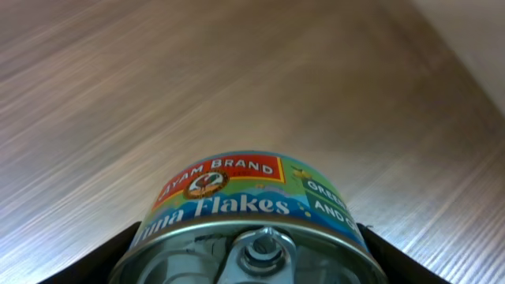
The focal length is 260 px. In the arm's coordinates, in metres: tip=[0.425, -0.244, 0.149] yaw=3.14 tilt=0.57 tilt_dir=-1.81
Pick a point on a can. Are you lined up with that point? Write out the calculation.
Can: at (248, 223)
Going straight down, the gripper lands at: (249, 235)
Gap right in the image ~ -0.005 m
Gap up in the image ~ 0.012 m
Image right, in the arm's axes = (cos(yaw), sin(yaw)) = (cos(3.14), sin(3.14)) = (-1.000, 0.002)
Image up, in the arm's axes = (-sin(yaw), cos(yaw)) = (-0.002, -1.000)
Move = gap right * image right + gap up * image up = -0.005 * (-1.000, 0.002) + 0.012 * (-0.002, -1.000) = (0.005, -0.012) m
Goal = tip + move = (0.425, -0.244) + (0.005, -0.012) = (0.430, -0.256) m
Length of the move = sqrt(0.005**2 + (-0.012)**2) = 0.013 m
Lined up (within 0.02 m)? 0.013 < 0.02, so yes
